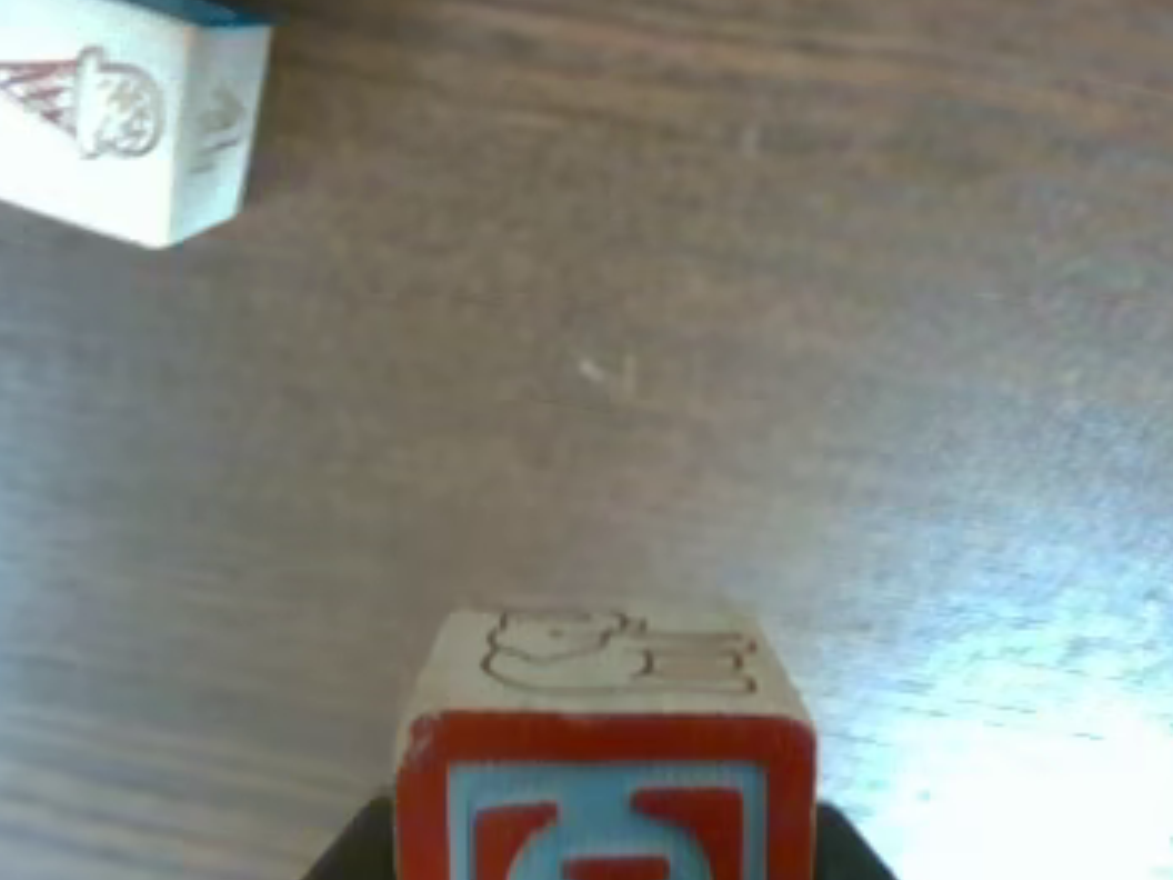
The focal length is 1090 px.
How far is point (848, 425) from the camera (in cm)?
18.3
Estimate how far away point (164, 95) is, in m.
0.14
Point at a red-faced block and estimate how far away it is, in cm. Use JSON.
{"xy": [604, 771], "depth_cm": 7.2}
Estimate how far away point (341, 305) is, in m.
0.18
